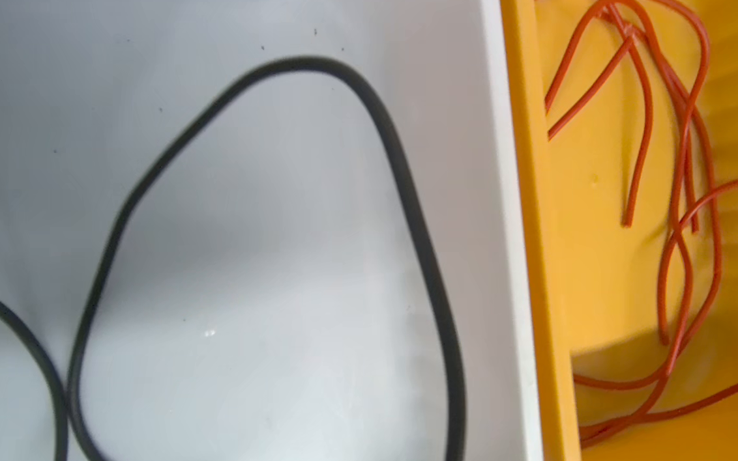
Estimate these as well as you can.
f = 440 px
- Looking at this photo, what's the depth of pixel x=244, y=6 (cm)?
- 14.9 cm
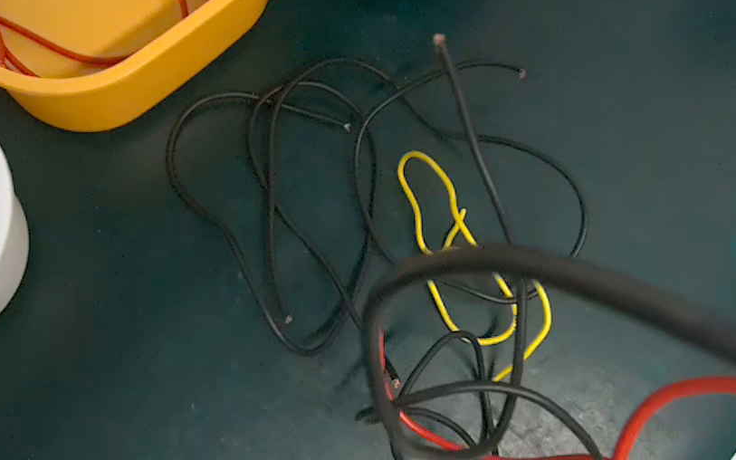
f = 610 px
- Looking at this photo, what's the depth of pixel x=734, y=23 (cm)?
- 39.1 cm
